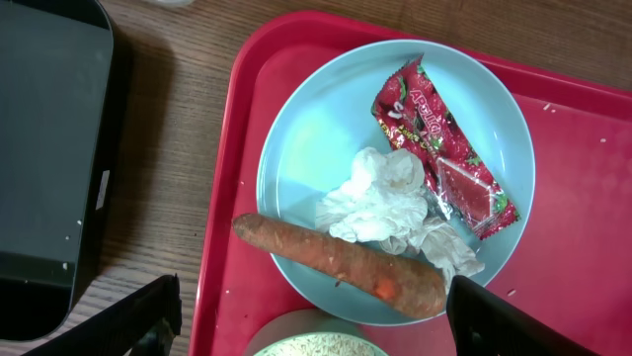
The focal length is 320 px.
Operator: Guess how far the point at (65, 247) is from the lens. Use meters.
Robot: 0.202 m
Operator: Between the point at (452, 154) and the point at (96, 218), which is nearer the lens?
Robot: the point at (96, 218)
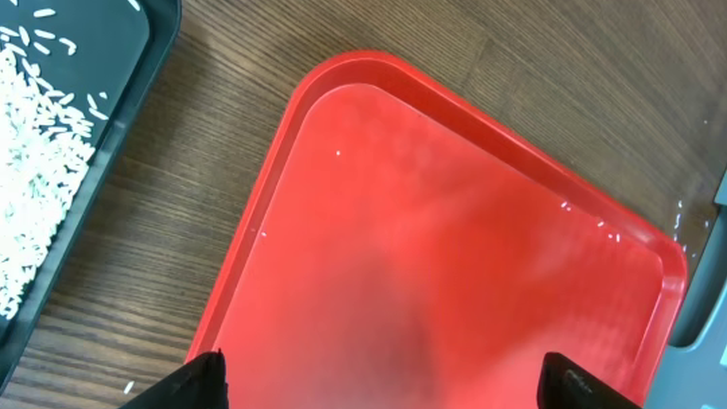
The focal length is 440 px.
Operator: Guess how far the point at (50, 206) is from the lens. Use meters.
Robot: 0.183 m
Operator: Between the point at (683, 183) and the point at (360, 326), which is nearer the lens?
Robot: the point at (360, 326)
